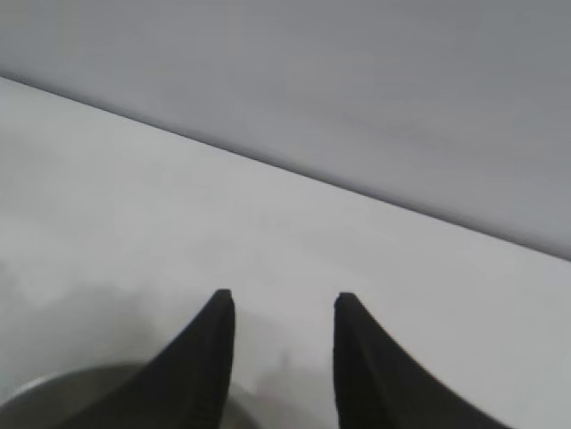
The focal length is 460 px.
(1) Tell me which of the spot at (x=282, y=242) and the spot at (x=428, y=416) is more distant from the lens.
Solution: Of the spot at (x=282, y=242) and the spot at (x=428, y=416), the one farther from the camera is the spot at (x=282, y=242).
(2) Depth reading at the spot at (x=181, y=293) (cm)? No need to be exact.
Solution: The distance from the camera to the spot at (x=181, y=293) comes out to 38 centimetres.
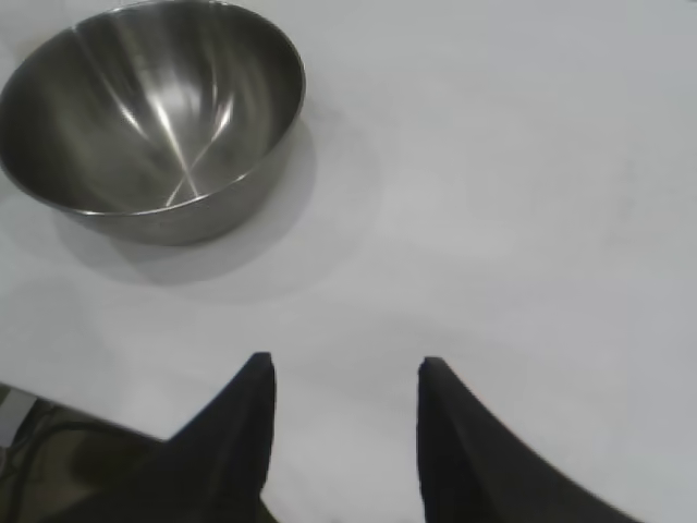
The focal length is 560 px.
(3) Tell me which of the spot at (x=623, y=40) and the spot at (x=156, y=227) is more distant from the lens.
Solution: Of the spot at (x=623, y=40) and the spot at (x=156, y=227), the one farther from the camera is the spot at (x=623, y=40).
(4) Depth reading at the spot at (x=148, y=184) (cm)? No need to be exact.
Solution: The distance from the camera to the spot at (x=148, y=184) comes out to 42 centimetres.
